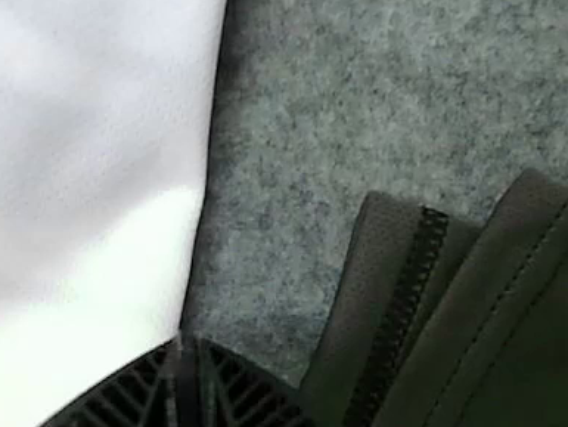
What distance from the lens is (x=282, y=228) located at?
0.148 meters

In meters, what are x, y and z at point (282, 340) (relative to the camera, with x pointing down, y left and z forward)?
(0.028, 0.000, 0.145)

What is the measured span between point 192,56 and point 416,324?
0.235ft

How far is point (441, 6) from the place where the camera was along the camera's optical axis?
158 millimetres

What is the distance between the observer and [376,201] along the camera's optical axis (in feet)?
0.495

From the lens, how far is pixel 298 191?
15.0cm

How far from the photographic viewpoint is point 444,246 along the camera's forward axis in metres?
0.147

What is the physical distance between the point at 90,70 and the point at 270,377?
0.226 ft

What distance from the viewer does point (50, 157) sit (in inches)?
5.05

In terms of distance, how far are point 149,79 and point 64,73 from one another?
17 mm

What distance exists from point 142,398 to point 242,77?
0.076 m

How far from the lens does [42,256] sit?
12.8cm

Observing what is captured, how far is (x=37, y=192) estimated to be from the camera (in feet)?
0.421

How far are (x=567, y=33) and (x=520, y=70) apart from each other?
0.014m

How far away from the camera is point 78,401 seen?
0.103 m

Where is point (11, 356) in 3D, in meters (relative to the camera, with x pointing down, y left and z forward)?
(0.028, 0.053, 0.125)

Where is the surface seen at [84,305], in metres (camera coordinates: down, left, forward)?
(0.018, 0.039, 0.129)

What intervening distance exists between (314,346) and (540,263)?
0.050 metres
